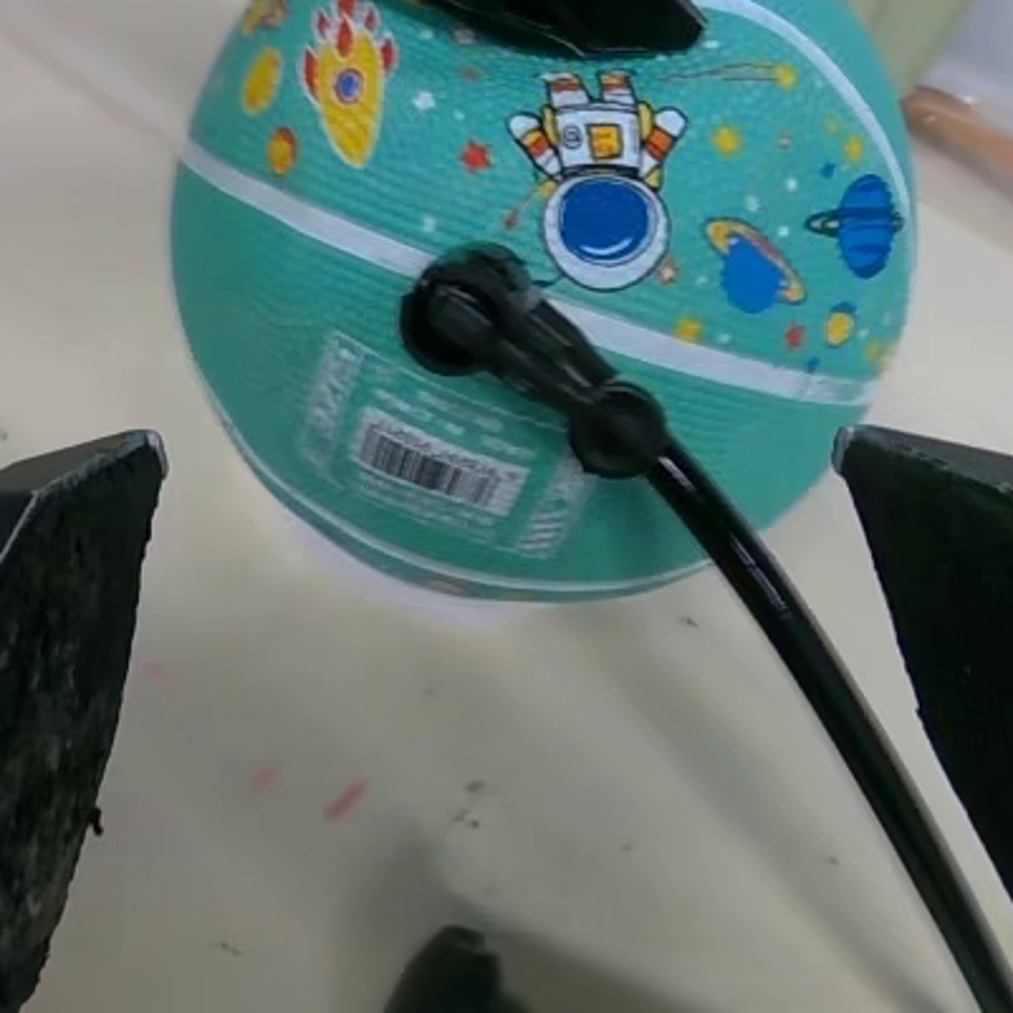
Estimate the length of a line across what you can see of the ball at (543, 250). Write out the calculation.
True size ≈ 14.9 cm
Edge pixels: (195, 359), (905, 139)
Apparent size = √((905 − 195)² + (359 − 139)²) = 743 px
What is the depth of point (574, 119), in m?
0.169
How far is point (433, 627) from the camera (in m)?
0.263
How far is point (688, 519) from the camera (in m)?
0.149
